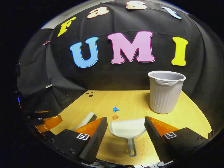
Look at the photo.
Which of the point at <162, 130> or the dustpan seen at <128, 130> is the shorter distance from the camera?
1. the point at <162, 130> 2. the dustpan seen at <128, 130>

1

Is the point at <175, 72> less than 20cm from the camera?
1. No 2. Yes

1

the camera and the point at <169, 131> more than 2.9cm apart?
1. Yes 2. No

1

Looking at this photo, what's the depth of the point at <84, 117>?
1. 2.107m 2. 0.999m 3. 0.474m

3

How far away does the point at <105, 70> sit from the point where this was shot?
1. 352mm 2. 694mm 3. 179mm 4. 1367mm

2

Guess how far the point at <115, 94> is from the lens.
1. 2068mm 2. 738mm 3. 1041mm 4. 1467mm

2

